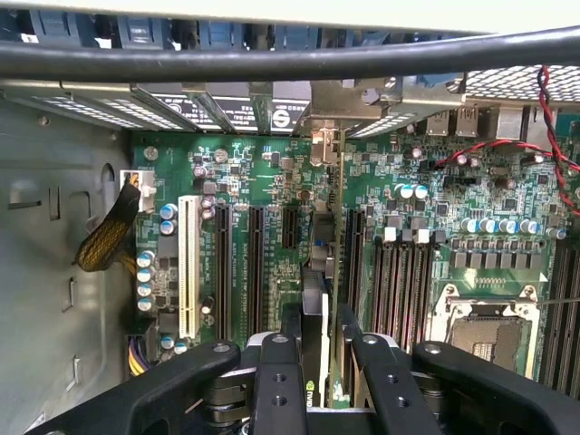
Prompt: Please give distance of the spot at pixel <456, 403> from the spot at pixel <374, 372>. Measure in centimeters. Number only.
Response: 2.7

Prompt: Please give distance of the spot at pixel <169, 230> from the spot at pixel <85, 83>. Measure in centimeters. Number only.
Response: 12.1

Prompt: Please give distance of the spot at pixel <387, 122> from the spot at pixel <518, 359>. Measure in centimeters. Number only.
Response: 20.5

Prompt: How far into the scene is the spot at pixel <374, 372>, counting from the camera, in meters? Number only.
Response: 0.090

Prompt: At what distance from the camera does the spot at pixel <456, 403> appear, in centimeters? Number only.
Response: 9.5

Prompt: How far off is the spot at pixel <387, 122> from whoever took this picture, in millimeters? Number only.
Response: 147

